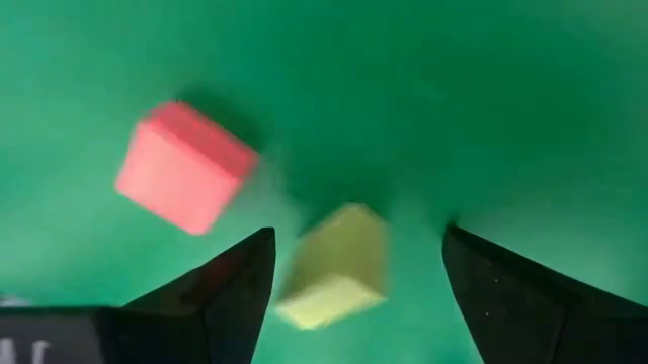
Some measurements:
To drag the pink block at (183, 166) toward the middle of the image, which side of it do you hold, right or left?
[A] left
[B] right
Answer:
B
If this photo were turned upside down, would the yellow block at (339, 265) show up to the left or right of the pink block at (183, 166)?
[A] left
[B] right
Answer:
A
